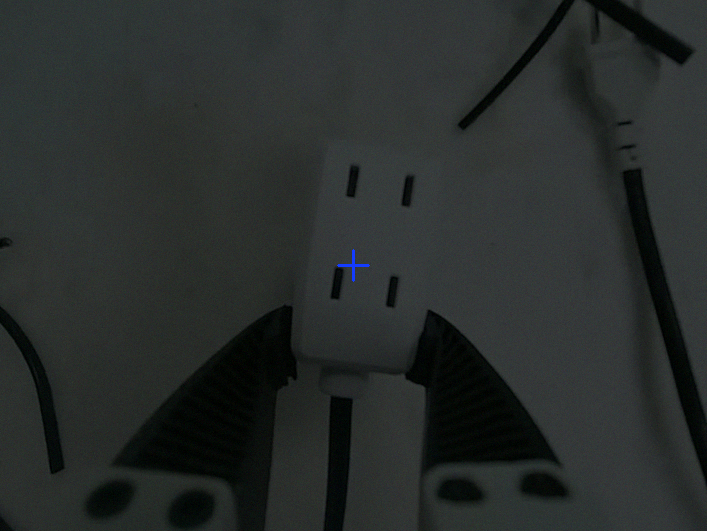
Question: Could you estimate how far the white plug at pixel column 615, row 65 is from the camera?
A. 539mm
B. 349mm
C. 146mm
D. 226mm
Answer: C.

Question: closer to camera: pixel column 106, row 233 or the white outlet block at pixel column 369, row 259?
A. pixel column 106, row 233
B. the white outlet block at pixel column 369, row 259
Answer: B.

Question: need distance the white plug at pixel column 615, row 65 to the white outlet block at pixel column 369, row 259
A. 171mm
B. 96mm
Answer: B.

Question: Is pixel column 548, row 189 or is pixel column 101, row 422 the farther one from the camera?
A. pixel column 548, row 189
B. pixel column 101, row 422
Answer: B.

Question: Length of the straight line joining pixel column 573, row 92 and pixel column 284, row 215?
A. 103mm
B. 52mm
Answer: A.

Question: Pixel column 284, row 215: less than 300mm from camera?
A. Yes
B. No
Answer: A.

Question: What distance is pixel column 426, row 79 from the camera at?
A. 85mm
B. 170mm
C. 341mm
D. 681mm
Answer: B.

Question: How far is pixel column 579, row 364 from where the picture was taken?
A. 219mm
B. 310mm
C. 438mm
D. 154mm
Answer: D.

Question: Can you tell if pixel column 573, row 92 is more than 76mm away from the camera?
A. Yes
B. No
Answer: A.

